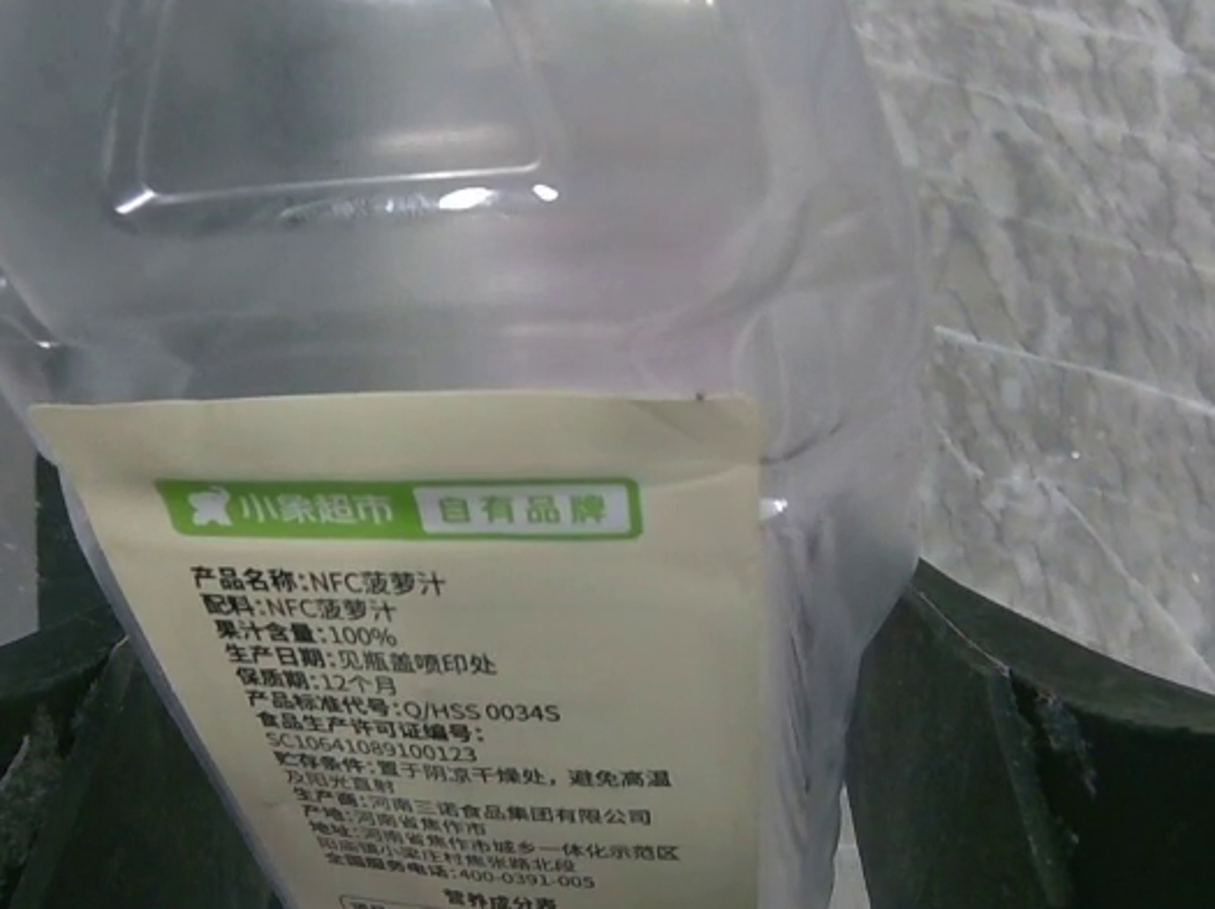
In the comparison between the yellow-green label seen at (209, 510) and the bottle, the closer to the camera is the yellow-green label.
At its longest, the yellow-green label seen at (209, 510) measures roughly 34 mm.
The 3D distance between the yellow-green label seen at (209, 510) and the bottle seen at (369, 128) comes to 281 mm.
